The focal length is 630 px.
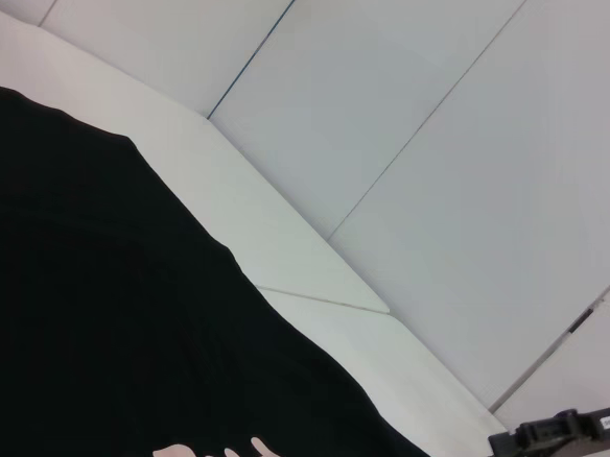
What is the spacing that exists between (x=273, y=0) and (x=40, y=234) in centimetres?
84.6

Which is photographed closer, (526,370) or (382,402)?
(382,402)

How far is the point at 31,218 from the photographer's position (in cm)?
46.2

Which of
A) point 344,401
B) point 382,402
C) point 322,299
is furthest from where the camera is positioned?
point 322,299

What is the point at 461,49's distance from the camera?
101.7 centimetres

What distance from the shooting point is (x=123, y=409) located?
1.176 feet

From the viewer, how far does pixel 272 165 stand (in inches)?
46.15

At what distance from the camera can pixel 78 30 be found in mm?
986

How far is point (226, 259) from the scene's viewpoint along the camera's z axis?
2.143ft

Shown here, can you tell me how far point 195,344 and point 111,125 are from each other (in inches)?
16.14

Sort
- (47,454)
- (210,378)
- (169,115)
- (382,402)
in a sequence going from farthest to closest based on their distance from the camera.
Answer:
1. (169,115)
2. (382,402)
3. (210,378)
4. (47,454)

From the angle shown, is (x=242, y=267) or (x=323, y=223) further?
(x=323, y=223)

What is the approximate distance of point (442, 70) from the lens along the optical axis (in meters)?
1.027

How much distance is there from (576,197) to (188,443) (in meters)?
0.697

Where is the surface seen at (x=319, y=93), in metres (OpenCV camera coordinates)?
(0.025, -0.242, 1.144)

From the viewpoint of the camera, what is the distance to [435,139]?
101.5 centimetres

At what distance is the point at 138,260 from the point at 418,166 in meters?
0.605

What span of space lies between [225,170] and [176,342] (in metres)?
0.577

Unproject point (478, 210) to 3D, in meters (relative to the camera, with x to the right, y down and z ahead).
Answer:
(0.260, -0.027, 0.955)

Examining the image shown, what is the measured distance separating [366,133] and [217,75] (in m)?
0.323

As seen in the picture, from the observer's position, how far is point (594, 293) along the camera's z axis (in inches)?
33.42

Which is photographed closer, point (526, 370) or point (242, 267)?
point (242, 267)

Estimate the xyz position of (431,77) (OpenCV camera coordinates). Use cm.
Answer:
(20.5, -24.4, 103.5)
